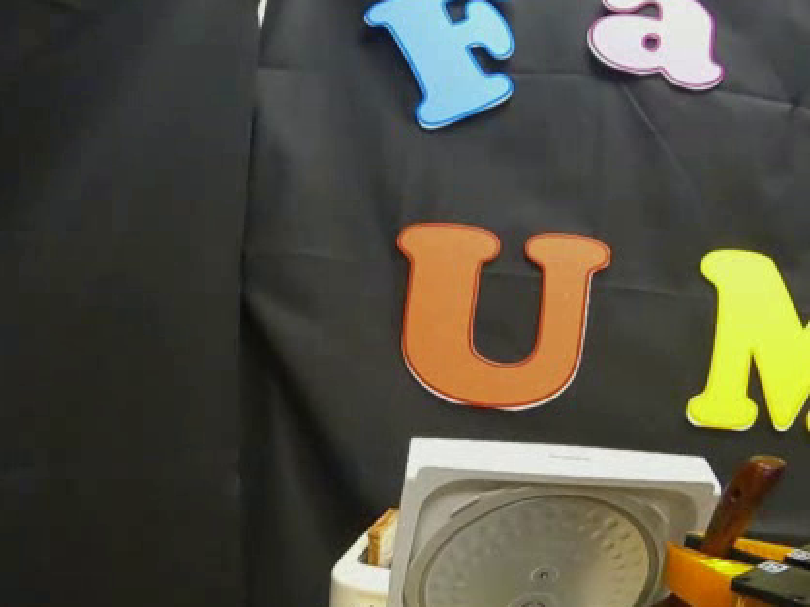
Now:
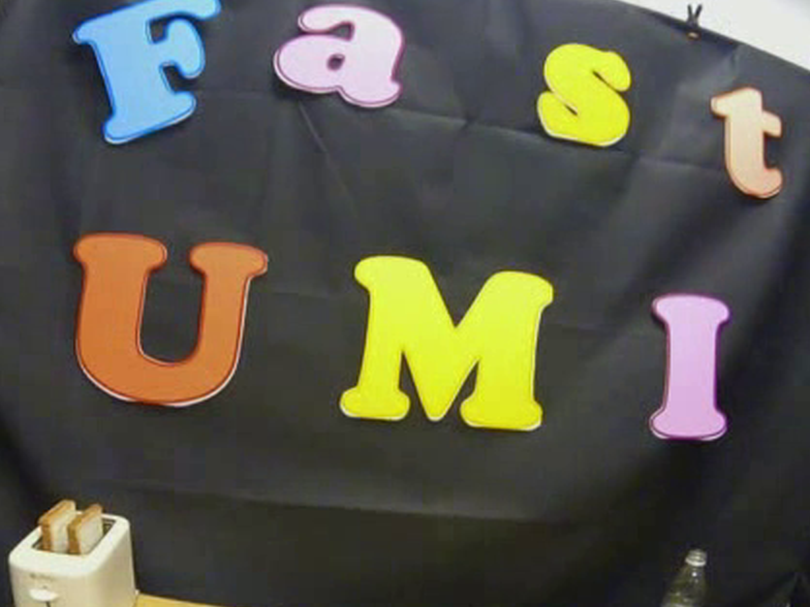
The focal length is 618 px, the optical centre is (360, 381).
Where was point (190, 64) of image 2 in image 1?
[499, 46]
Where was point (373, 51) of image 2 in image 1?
[685, 31]
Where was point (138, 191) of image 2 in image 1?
[462, 178]
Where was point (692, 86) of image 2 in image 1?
out of view
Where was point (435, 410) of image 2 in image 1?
[781, 419]
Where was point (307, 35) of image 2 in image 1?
[614, 15]
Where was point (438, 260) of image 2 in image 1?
[783, 254]
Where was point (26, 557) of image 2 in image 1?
[351, 572]
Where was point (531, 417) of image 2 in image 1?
out of view
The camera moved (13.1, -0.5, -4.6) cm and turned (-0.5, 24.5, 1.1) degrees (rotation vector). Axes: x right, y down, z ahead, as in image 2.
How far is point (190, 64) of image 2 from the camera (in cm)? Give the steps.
In image 1: (499, 46)
Lens distortion: too large to triangulate
Depth ≈ 88.8 cm
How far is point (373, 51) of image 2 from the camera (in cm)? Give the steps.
In image 1: (685, 31)
Lens distortion: too large to triangulate
Depth ≈ 91.5 cm
